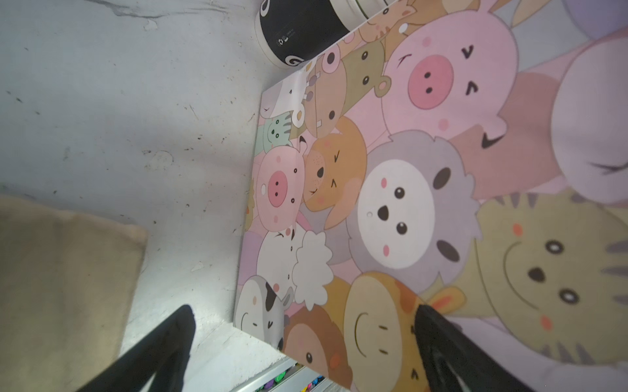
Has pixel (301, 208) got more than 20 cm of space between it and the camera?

no

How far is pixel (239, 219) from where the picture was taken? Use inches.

Approximately 8.0 in.

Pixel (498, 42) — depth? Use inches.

3.7 in from the camera.

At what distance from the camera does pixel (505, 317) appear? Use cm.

It's roughly 8.0 cm from the lens.

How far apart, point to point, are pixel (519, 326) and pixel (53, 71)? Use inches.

Looks like 9.8 in.

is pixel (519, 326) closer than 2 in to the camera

no

